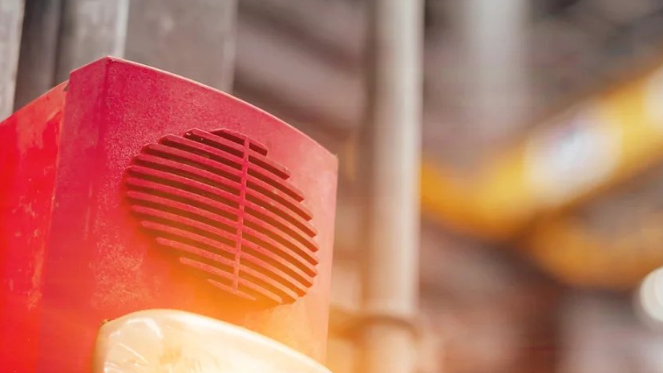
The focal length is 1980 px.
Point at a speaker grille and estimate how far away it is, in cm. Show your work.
Pixel: (226, 214)
Opposite edges: (143, 149), (313, 283)
Size in pixels = √((313 - 143)² + (283 - 149)²) = 216 px
Physical size ≈ 7.0 cm
Distance from the camera = focal length × physical size / size in pixels = 1980 × 7.0 / 216 = 64.2 cm
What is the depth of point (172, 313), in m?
0.61
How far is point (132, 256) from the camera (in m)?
0.62
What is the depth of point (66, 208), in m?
0.62
